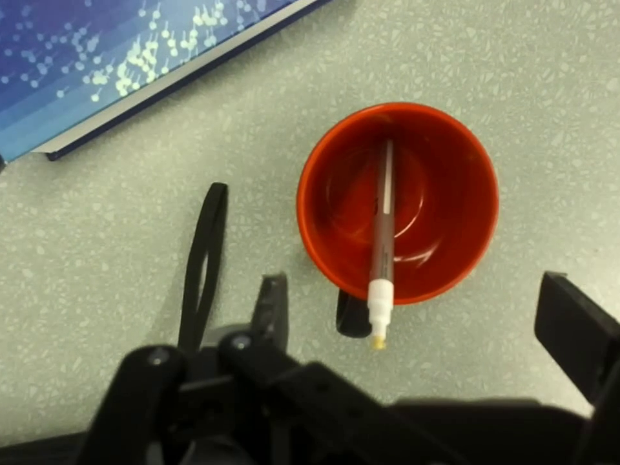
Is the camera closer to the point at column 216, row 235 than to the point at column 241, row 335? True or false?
false
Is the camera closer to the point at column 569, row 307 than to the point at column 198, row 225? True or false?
true
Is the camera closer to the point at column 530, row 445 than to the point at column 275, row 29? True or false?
true
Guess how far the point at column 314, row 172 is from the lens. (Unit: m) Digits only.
0.212
